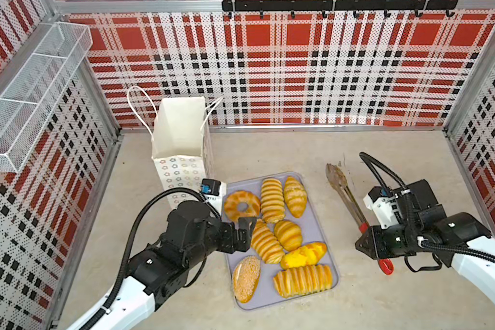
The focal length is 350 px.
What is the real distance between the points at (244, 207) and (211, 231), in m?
0.347
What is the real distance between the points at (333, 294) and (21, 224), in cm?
74.7
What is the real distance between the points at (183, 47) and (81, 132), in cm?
40.7
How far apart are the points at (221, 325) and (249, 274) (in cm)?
13.3
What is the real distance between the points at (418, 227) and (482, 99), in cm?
68.4
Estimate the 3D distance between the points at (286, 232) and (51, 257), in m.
0.614
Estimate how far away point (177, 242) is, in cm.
58.0
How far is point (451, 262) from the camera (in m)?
0.554
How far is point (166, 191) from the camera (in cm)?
68.8
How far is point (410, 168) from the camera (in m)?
1.157
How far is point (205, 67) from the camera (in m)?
1.095
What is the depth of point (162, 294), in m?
0.550
